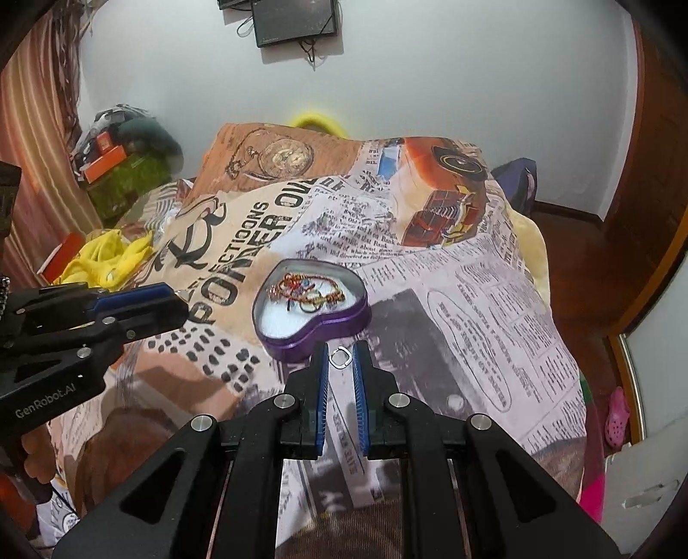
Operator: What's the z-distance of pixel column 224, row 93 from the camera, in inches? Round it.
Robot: about 43 inches
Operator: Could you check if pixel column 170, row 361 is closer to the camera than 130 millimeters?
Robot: no
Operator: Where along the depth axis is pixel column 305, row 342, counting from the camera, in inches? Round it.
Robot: about 8 inches
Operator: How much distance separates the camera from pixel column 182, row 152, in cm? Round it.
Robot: about 137 centimeters
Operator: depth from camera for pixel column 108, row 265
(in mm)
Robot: about 473 millimeters
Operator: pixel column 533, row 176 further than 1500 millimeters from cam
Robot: no
